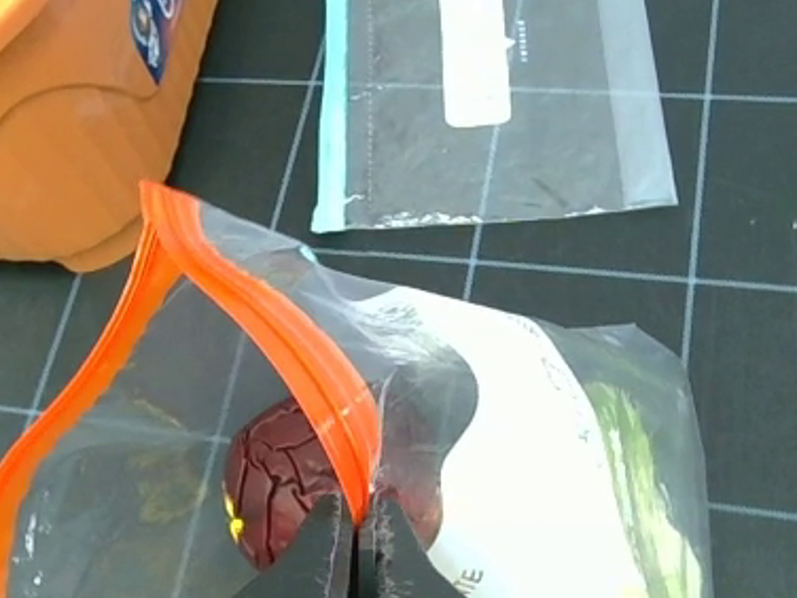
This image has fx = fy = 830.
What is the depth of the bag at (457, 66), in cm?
44.7
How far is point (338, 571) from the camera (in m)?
0.108
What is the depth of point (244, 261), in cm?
15.1
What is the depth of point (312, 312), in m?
0.145
